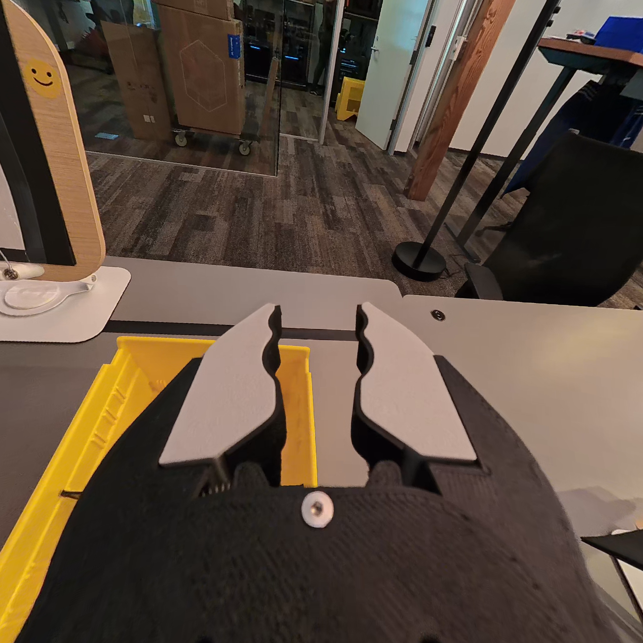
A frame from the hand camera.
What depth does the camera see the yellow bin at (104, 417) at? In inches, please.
I'd say 10.5in.
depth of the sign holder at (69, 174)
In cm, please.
26.1cm.
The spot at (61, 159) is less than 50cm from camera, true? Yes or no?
yes
